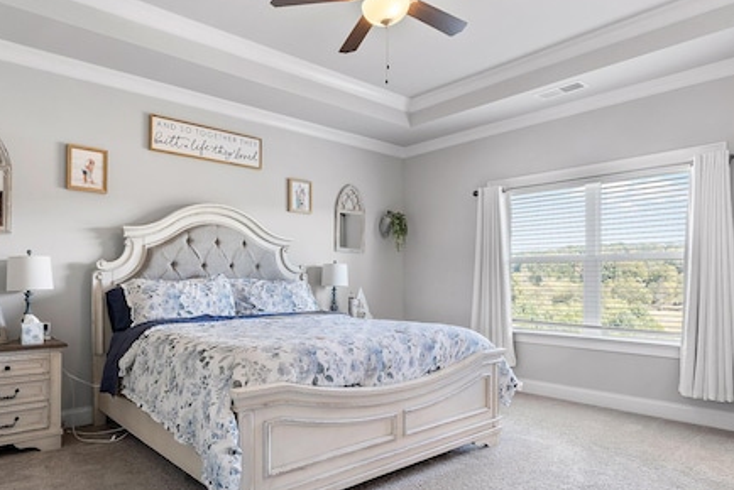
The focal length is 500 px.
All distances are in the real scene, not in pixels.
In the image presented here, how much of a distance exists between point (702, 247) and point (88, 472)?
14.3ft

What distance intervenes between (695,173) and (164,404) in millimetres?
3998

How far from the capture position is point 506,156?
203 inches

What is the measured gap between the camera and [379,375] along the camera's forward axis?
2561 mm

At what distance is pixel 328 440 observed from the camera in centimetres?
231

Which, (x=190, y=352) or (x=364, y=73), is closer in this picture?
(x=190, y=352)

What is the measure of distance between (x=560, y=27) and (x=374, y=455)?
3.16 metres

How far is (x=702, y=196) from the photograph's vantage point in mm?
3983

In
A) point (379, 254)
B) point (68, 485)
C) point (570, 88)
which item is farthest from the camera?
point (379, 254)

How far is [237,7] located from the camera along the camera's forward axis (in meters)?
3.32

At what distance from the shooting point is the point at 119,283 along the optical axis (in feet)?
11.6

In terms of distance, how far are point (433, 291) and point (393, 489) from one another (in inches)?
128

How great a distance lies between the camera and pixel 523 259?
5.05 meters

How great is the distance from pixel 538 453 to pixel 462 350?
0.81 m

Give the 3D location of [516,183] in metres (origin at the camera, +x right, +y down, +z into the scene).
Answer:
(1.39, -0.57, 5.02)

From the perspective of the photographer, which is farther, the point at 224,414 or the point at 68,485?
the point at 68,485

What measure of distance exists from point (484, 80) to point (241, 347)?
3390 millimetres

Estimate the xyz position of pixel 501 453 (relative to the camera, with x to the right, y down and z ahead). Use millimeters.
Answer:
(815, 1292, 3126)

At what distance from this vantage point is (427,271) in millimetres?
5756

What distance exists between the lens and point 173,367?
8.04 feet

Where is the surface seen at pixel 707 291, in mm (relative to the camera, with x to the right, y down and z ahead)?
(2412, 350, 3888)

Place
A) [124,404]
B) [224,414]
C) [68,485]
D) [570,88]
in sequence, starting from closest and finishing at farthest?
[224,414]
[68,485]
[124,404]
[570,88]

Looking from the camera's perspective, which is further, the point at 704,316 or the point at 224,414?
the point at 704,316
